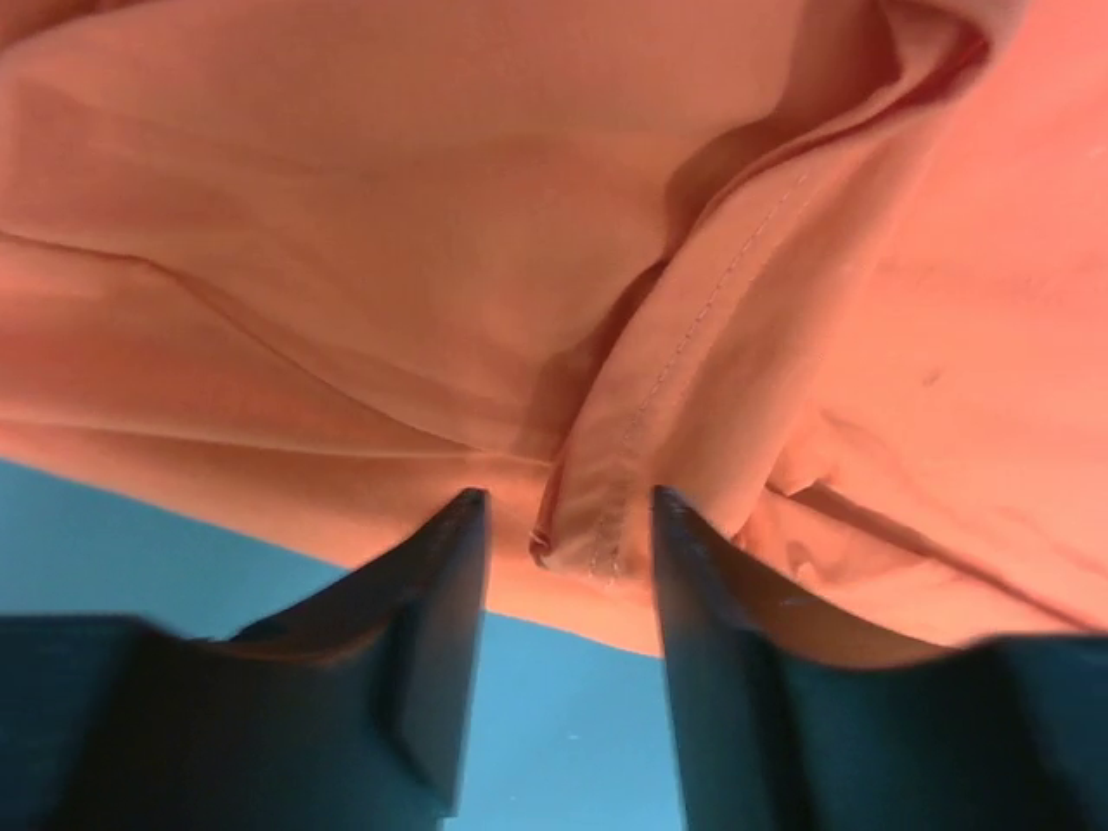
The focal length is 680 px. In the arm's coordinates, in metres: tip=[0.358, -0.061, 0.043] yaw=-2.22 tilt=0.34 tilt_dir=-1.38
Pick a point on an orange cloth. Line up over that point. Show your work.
Orange cloth: pixel (348, 264)
Going straight down, the gripper lands at: (567, 503)
Offset right in the picture ≈ -0.037 m
Offset up in the picture ≈ 0.054 m
Picture right, in the arm's axes = (cos(yaw), sin(yaw)) = (cos(-2.22), sin(-2.22)) = (-0.605, -0.797)
Picture up, in the arm's axes = (-sin(yaw), cos(yaw)) = (0.797, -0.605)
Move = offset right × picture right + offset up × picture up = -0.037 × (-0.605, -0.797) + 0.054 × (0.797, -0.605) = (0.065, -0.003) m
New position = tip + move = (0.358, -0.061) + (0.065, -0.003) = (0.423, -0.064) m
Distance to move = √(0.065² + (-0.003)²) = 0.065 m
Lined up already (within 0.02 m)? 0.065 ≥ 0.02, so no
